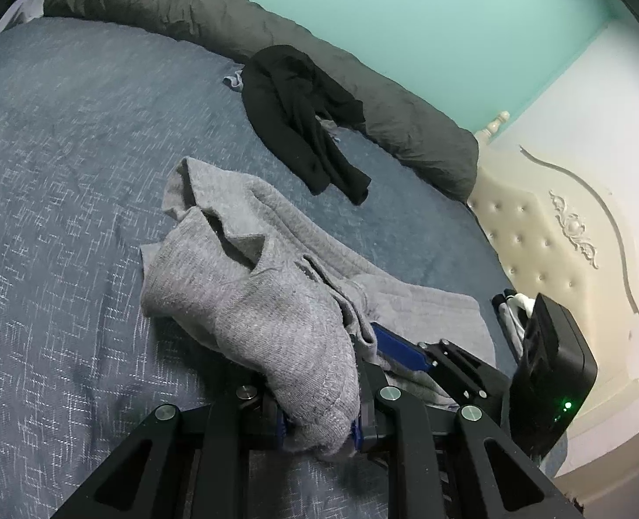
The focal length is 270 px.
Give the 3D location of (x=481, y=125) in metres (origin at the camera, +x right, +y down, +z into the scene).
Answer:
(0.857, -0.720, 1.111)

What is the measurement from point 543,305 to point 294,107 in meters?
0.528

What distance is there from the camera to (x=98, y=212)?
159 mm

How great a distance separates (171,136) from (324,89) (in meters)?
0.532

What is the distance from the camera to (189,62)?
42.0cm

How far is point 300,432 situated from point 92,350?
140 mm

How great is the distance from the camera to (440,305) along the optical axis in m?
0.359

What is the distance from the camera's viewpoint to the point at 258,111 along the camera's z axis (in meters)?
0.431

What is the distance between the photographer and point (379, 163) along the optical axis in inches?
29.31

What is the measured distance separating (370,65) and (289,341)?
1155 millimetres

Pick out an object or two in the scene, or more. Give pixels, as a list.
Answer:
- blue patterned bedspread (53, 167)

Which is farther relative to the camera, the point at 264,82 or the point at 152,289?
the point at 264,82

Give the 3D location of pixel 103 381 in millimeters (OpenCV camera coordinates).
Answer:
(-130, 72, 110)

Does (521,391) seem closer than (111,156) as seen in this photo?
Yes

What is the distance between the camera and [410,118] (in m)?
0.841

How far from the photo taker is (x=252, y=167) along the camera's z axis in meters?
0.332

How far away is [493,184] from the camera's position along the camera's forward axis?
1.046 metres

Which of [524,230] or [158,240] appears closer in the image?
[158,240]
